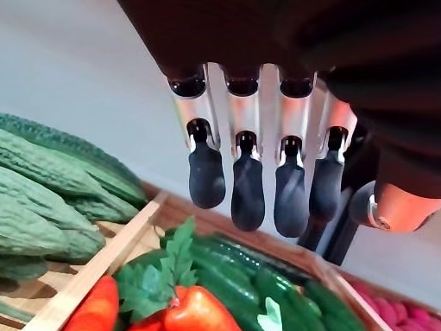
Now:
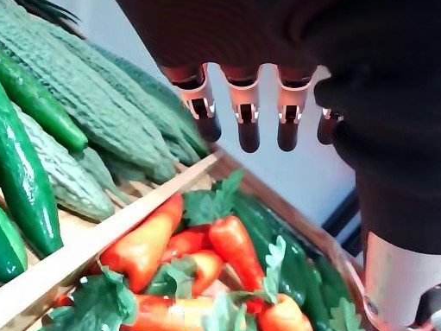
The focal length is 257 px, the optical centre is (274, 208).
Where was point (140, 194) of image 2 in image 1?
[52, 292]
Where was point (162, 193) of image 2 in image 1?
[80, 285]
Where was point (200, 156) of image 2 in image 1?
[138, 207]
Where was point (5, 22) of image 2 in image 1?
out of view
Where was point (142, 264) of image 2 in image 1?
out of view
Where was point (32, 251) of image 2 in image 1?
out of view
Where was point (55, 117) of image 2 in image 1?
out of view
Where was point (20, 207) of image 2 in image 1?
out of view
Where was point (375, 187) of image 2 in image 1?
on the gripper
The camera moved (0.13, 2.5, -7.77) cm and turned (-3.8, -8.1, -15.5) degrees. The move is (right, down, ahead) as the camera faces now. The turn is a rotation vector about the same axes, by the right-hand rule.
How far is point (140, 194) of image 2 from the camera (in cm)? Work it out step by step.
Same point in image 1: (52, 292)
Lens distortion: small
Without the rotation = (52, 292) rotated by (3.8, 8.1, 15.5) degrees = (101, 216)
Disparity in x = 101 - 140 = -39 px
Pixels from centre = 101 - 274 = -173 px
Depth = (focal length * move right - pixels from centre * move ahead) / disparity = (257 * 0.13 - (-173) * (-7.77)) / (-39) = (33.41 - 1344.21) / (-39) = -1310.8 / (-39) = 33.6 cm
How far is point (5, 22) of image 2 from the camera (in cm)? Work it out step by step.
Same point in image 1: out of view, so can't triangulate
Estimated depth: about 26.0 cm
